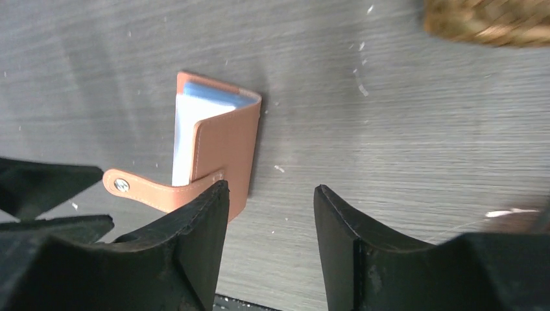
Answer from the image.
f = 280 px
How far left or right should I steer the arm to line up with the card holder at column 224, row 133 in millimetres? 33 mm to the left
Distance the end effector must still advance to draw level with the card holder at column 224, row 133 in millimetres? 51 mm
